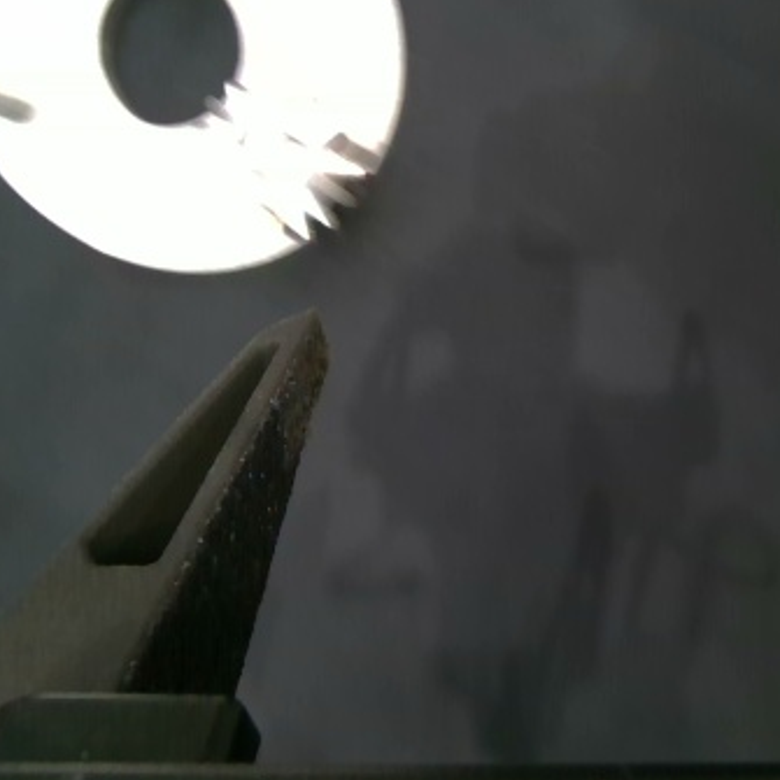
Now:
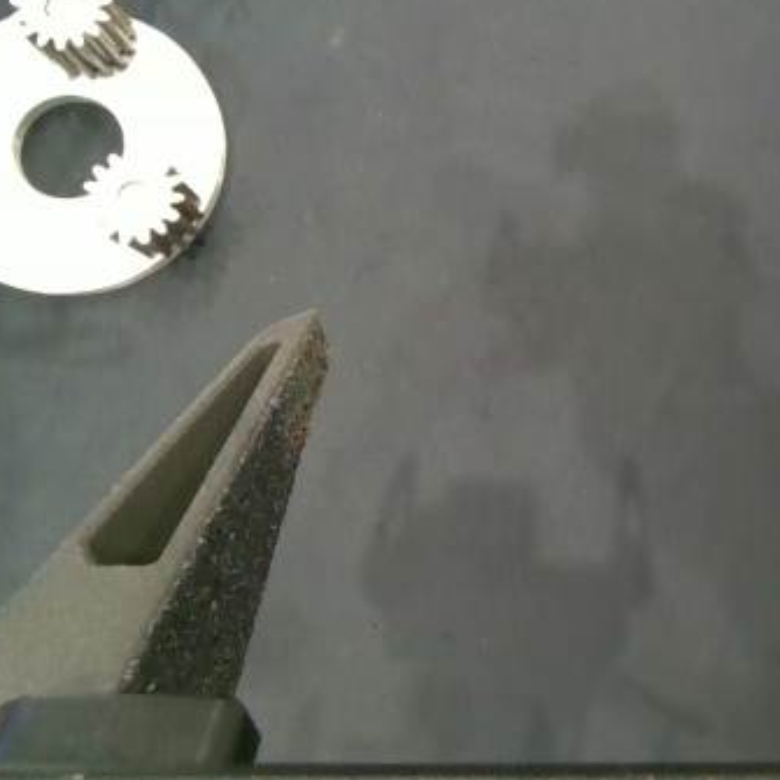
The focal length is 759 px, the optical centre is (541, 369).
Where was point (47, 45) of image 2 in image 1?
out of view
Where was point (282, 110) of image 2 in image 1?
[485, 16]
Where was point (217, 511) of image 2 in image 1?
on the gripper
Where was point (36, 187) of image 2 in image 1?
[132, 106]
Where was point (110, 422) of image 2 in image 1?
hidden
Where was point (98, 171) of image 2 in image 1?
[224, 98]
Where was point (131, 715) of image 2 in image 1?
on the gripper
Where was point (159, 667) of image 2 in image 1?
on the gripper
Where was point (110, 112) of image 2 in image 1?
out of view
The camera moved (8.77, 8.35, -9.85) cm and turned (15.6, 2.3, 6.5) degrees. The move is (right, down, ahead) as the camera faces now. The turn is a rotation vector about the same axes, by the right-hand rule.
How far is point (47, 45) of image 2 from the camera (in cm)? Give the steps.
In image 1: out of view, so can't triangulate
Estimated depth ≈ 32.4 cm
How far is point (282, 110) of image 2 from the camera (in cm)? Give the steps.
In image 1: (485, 16)
Lens distortion: small
Without the rotation = (485, 16) rotated by (-15.6, -2.3, -6.5) degrees = (434, 252)
Disparity in x = 434 - 282 = 152 px
Pixels from centre = 434 - 541 = -107 px
Depth = (focal length × move right - pixels from centre × move ahead) / disparity = (759 × 8.77 - (-107) × (-9.85)) / 152 = (6656.43 - 1053.95) / 152 = 5602.48 / 152 = 36.9 cm
